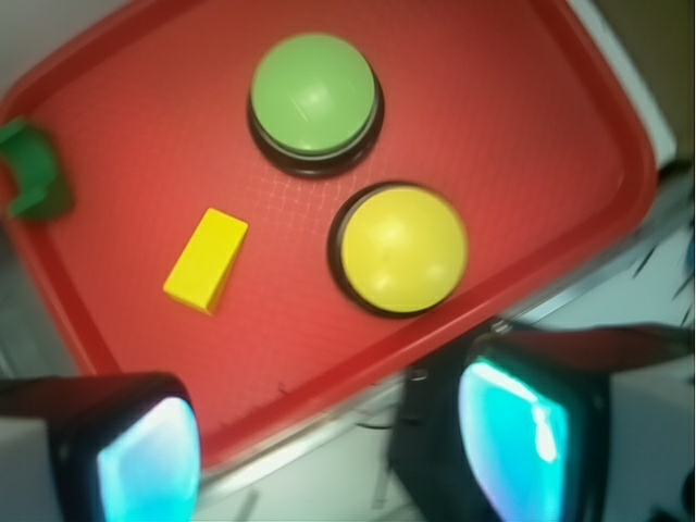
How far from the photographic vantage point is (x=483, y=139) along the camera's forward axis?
23.2cm

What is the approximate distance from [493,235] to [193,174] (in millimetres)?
203

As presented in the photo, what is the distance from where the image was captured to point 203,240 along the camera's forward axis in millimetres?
220

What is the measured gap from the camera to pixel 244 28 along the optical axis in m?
0.236

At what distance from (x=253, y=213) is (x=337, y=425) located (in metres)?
0.151

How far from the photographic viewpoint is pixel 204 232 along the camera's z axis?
0.722 feet

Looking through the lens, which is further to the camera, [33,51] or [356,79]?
[33,51]

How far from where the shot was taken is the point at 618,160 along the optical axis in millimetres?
230

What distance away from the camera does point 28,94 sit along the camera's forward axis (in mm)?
235

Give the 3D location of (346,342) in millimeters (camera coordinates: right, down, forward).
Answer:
(10, 50, 236)

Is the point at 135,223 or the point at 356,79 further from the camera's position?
the point at 135,223

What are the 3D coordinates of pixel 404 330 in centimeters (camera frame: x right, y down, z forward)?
(4.7, 4.1, 23.1)

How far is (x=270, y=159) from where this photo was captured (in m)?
0.225

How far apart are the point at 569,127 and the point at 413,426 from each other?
222 mm

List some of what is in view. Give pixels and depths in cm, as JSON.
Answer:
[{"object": "tray", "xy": [523, 141], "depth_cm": 23.2}, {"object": "yellow block", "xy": [208, 261], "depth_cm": 21.9}, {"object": "yellow button", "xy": [404, 247], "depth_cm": 19.4}]

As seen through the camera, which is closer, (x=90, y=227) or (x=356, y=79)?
(x=356, y=79)

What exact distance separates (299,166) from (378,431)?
0.179m

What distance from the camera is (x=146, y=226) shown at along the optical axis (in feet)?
0.786
